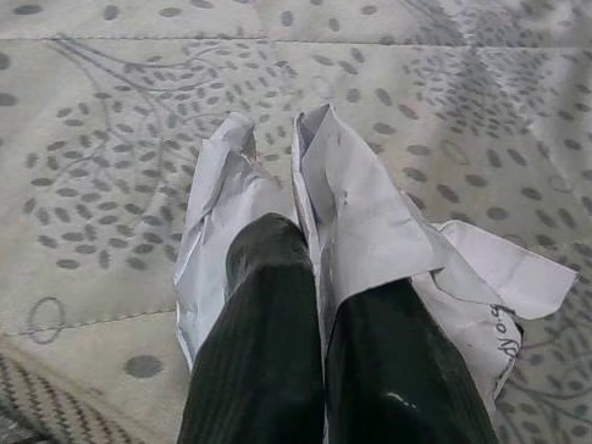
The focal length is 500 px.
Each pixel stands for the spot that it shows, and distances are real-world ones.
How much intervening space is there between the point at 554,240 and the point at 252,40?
0.427ft

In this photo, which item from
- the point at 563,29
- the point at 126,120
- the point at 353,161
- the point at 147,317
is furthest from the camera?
the point at 563,29

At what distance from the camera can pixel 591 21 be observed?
275 millimetres

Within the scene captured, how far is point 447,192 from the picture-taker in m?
0.173

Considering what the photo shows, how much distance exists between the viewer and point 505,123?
20.4 centimetres

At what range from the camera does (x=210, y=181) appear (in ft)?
0.367

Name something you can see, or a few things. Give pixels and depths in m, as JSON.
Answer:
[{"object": "crumpled white paper scrap", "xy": [369, 226], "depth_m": 0.081}]

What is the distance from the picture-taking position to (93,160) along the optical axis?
0.458ft

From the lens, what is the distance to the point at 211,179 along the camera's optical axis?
11.2 centimetres

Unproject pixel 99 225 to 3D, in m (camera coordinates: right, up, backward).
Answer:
(-0.052, -0.001, -0.129)

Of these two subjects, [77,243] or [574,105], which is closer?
[77,243]

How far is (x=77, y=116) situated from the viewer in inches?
5.75

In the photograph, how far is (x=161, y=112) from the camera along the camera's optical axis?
156 millimetres

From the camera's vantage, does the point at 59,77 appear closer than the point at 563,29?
Yes

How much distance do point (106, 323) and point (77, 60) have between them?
0.091 m

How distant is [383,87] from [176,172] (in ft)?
0.305

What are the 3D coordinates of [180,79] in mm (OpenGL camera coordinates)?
(-39, 48, -166)

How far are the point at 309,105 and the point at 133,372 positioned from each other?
0.108 m
